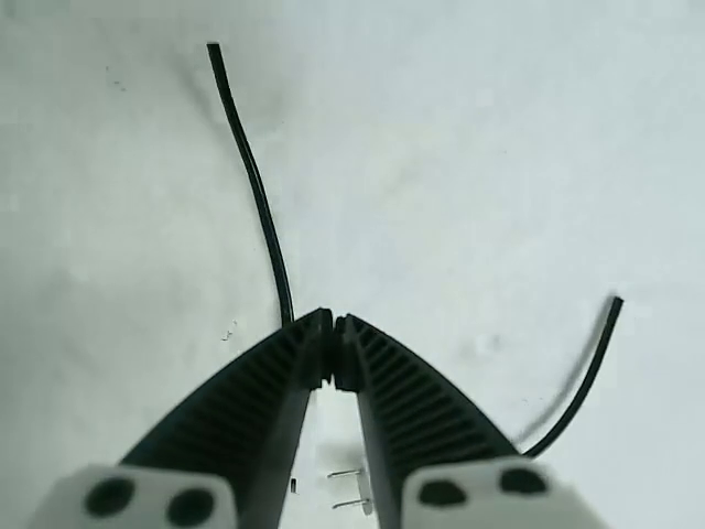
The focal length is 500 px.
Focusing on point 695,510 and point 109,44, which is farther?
point 695,510

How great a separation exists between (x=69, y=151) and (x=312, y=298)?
112 mm

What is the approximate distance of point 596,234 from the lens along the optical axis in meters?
0.22

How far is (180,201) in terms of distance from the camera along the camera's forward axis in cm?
20.3

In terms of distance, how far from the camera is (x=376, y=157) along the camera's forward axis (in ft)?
0.67

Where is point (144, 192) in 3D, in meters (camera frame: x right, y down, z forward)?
(-0.080, -0.026, 0.201)

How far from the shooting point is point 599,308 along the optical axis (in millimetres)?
228

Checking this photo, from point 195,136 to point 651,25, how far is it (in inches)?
7.37

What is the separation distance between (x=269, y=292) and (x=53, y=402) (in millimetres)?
107

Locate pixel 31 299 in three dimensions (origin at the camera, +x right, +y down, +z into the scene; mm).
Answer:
(-130, 17, 208)

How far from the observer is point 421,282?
8.58 inches

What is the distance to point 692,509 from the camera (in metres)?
0.26

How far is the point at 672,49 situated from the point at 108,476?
0.793ft

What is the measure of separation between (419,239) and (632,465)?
16.3cm

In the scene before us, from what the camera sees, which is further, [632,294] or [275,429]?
[632,294]

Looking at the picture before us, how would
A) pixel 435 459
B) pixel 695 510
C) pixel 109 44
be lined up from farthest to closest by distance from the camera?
pixel 695 510, pixel 109 44, pixel 435 459

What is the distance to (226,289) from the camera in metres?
0.21

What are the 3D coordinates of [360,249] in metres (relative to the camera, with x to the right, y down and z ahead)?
(0.006, -0.003, 0.213)

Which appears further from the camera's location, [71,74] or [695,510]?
[695,510]

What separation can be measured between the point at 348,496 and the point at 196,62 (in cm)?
20.3

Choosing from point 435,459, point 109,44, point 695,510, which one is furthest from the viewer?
point 695,510

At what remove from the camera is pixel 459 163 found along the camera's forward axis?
0.21m

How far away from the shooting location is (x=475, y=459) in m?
0.08
